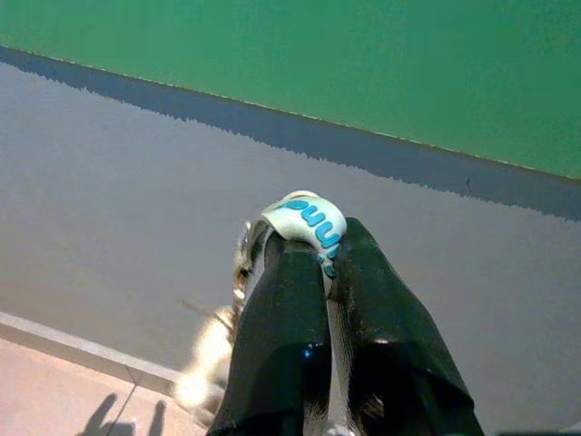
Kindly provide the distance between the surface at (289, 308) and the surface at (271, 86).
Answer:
About 190 millimeters
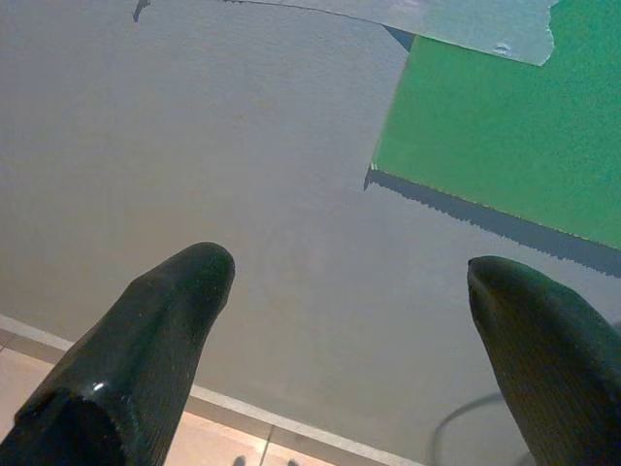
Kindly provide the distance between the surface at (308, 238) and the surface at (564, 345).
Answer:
About 310 millimeters
